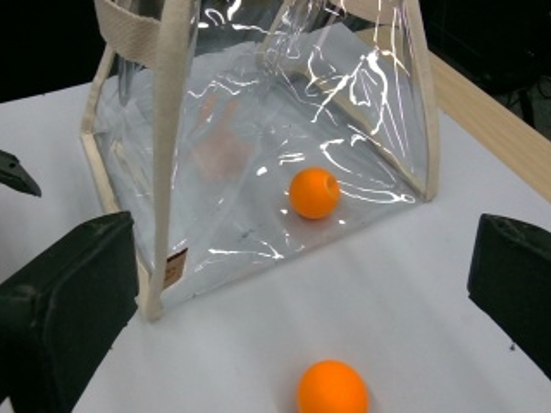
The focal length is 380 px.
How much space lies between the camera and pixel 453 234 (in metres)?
0.304

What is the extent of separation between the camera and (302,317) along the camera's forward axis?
259mm

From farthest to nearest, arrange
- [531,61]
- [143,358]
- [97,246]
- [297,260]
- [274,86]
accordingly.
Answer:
[531,61] → [274,86] → [297,260] → [143,358] → [97,246]

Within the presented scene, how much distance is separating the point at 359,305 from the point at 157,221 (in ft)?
0.511

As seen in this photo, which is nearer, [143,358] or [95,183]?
[143,358]

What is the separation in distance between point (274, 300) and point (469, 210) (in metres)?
0.185

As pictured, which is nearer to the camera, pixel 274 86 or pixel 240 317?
pixel 240 317

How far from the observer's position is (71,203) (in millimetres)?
306

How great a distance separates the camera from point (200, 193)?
31.8 centimetres

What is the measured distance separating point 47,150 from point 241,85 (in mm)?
200

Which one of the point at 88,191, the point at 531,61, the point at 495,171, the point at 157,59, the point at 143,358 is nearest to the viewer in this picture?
the point at 157,59

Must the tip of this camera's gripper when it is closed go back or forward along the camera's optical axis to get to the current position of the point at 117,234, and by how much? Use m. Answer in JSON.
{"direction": "back", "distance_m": 0.039}

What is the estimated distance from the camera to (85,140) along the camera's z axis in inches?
13.47

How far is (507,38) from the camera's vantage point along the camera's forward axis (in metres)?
1.359

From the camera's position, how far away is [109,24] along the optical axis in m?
0.159

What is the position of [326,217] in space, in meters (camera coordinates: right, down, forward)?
(0.042, 0.009, 0.308)

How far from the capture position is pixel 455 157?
1.169 feet

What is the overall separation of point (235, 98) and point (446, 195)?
226 mm

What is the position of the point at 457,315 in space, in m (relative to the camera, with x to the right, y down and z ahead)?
(0.128, 0.077, 0.264)

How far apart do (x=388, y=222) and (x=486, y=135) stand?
192 millimetres

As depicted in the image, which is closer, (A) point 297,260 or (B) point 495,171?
(A) point 297,260

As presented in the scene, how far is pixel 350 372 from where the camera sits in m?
0.209

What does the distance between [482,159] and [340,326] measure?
0.223m

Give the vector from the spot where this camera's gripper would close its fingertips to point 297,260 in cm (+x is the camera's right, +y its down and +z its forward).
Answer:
(0.9, 3.5, 17.2)

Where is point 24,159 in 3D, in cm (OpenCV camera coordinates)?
(-22.5, -4.3, 33.2)

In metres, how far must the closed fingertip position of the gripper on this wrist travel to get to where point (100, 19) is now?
0.132

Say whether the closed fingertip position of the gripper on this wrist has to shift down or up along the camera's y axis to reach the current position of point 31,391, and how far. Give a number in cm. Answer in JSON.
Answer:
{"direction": "down", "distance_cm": 2.2}
